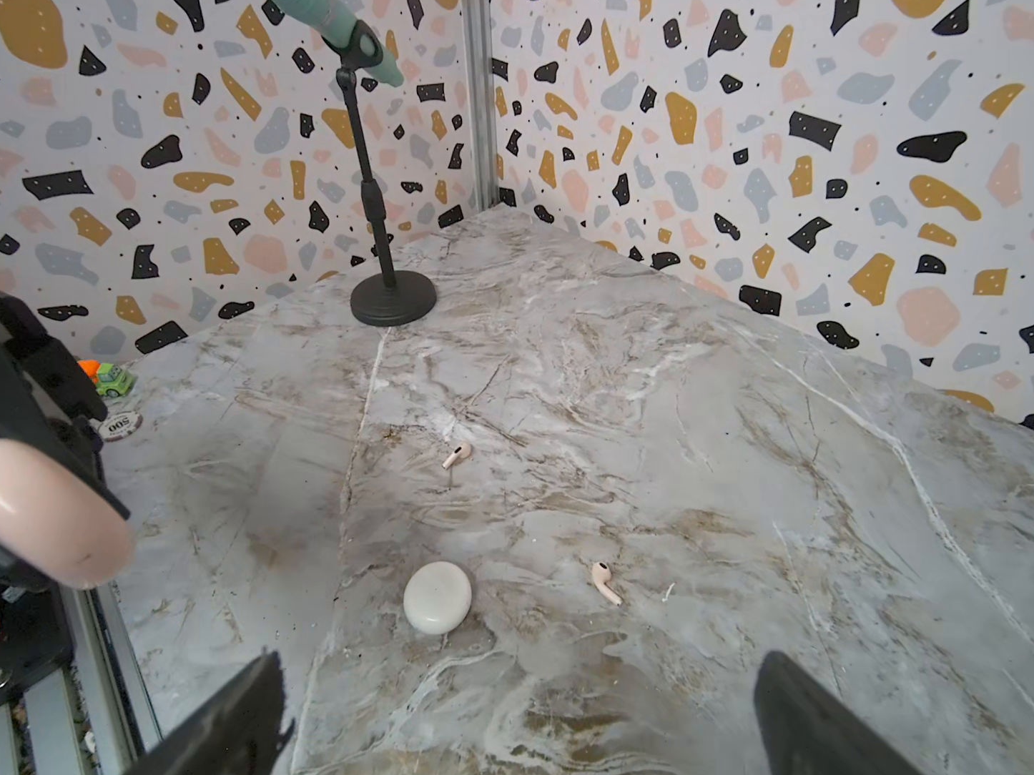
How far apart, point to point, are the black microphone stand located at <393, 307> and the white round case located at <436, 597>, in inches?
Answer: 15.4 inches
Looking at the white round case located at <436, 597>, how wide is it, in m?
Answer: 0.050 metres
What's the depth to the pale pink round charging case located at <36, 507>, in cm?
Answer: 12.9 centimetres
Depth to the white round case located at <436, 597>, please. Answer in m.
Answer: 0.350 metres
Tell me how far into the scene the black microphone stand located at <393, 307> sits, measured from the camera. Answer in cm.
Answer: 63.2 centimetres
